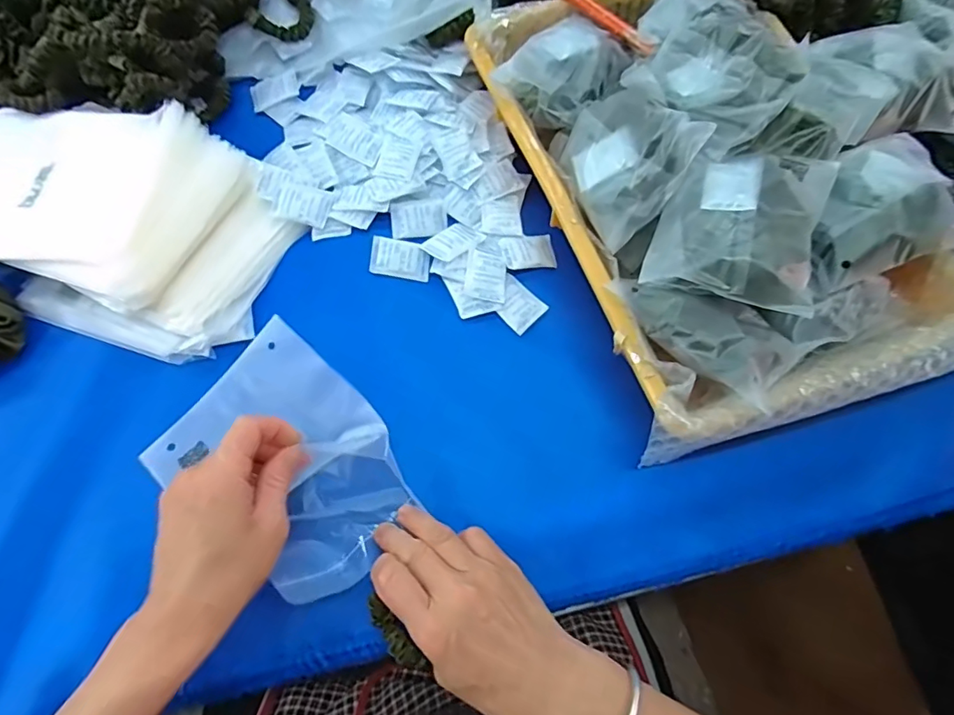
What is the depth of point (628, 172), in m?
0.330
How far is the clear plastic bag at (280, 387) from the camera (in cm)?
34.6
